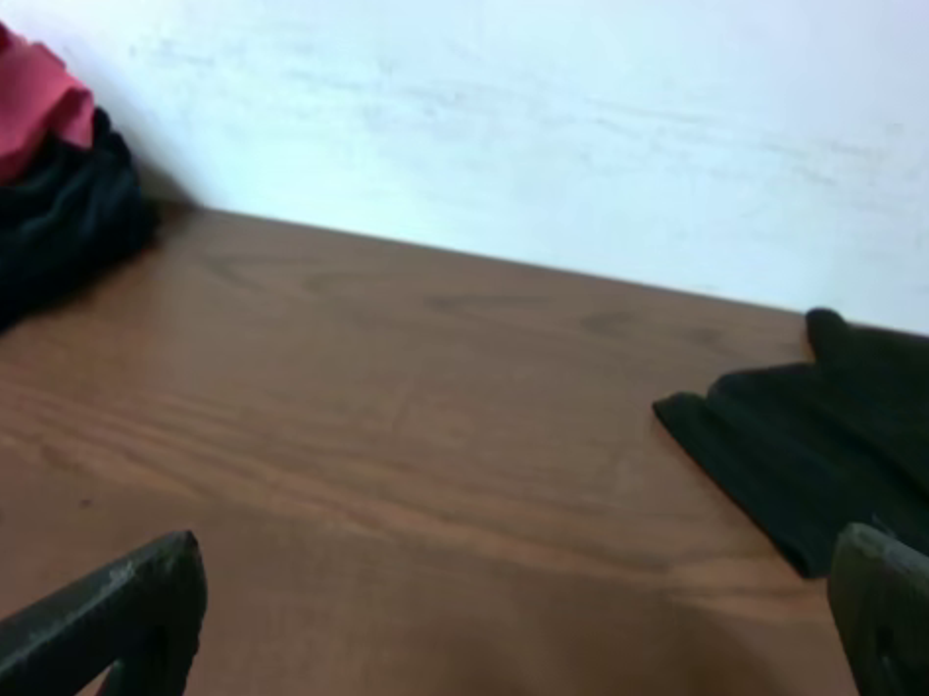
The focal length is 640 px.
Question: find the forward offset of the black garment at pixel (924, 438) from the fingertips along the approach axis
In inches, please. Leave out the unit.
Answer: 11.7

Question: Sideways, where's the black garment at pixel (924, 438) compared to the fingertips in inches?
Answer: right: 11.0

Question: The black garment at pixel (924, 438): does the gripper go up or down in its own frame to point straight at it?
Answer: down

